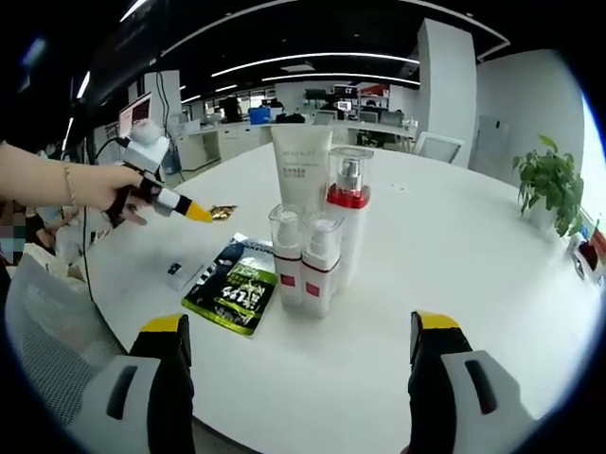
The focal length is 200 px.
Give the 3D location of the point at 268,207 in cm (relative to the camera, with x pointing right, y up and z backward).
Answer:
(-7.0, 4.5, -43.8)

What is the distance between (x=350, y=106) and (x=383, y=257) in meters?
5.13

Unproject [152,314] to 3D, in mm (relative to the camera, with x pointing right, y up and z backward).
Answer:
(-203, -120, -202)

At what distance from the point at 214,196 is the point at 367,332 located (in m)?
0.49

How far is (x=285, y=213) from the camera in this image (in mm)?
169

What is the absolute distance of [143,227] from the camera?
1.295ft

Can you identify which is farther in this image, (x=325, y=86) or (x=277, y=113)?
(x=325, y=86)

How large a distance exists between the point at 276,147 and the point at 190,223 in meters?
0.31

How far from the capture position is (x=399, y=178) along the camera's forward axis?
1.919 feet

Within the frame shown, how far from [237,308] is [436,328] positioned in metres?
0.21

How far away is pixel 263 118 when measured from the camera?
2534 millimetres

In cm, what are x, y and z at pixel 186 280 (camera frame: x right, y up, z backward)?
(-17.2, -7.9, -26.0)

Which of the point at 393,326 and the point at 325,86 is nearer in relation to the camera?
the point at 393,326

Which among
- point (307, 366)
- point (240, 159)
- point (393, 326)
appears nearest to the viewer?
point (307, 366)

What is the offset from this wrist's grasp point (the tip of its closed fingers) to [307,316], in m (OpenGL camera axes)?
(-0.003, -0.046, -0.087)

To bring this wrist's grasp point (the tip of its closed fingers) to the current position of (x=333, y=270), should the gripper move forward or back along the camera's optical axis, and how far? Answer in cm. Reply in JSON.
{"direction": "forward", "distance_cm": 4.2}

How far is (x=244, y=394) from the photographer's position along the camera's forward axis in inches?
5.31

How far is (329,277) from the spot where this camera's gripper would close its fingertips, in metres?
0.04

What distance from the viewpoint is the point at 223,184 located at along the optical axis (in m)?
0.58

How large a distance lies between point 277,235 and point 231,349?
5.36 inches

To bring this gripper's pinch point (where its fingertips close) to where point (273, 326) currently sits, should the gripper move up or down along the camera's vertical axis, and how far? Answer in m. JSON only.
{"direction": "down", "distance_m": 0.055}

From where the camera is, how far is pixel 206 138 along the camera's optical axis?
129.75 inches

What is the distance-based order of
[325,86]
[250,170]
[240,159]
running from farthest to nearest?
[325,86] > [240,159] > [250,170]

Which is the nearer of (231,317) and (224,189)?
(231,317)

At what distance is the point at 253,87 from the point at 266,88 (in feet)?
1.34

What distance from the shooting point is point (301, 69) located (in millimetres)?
4347

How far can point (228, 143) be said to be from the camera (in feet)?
8.77
